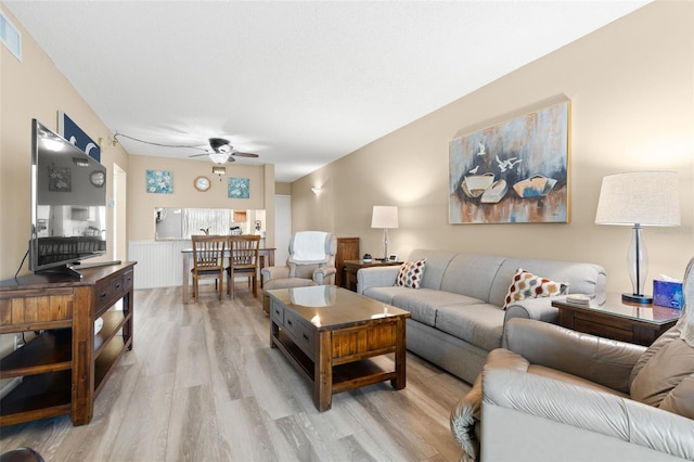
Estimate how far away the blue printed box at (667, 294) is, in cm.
170.3
